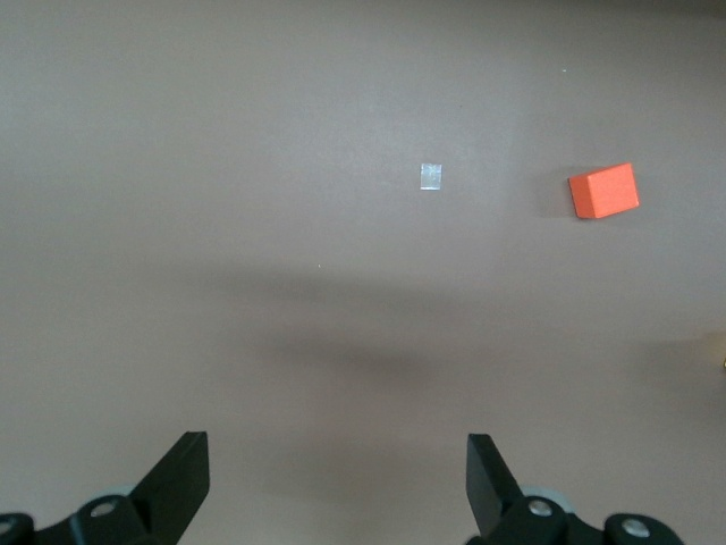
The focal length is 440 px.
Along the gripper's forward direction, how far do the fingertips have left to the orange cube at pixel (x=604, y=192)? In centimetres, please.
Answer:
The orange cube at pixel (x=604, y=192): 32.6 centimetres.
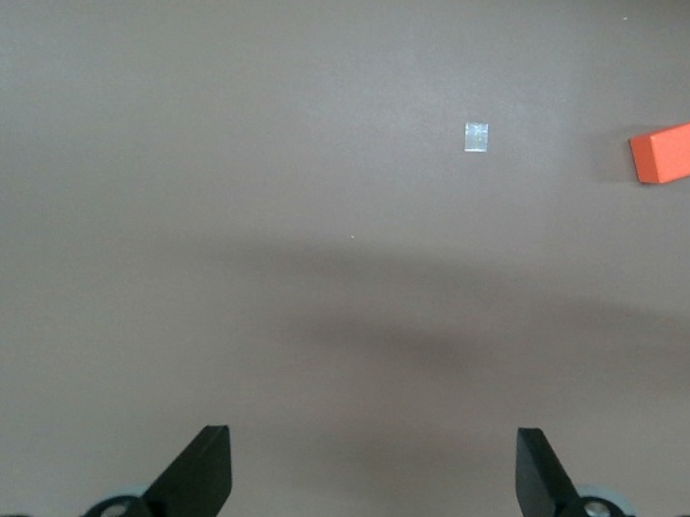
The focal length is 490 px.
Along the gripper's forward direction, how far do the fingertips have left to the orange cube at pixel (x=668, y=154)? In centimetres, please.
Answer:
The orange cube at pixel (x=668, y=154): 32.3 centimetres.
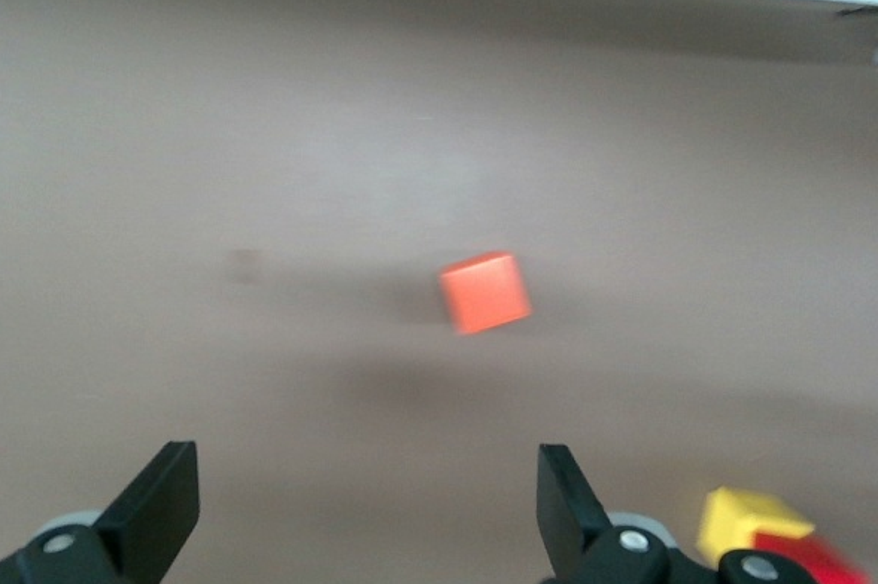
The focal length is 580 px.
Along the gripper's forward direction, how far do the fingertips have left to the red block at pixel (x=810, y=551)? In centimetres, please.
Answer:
The red block at pixel (x=810, y=551): 24.2 centimetres.
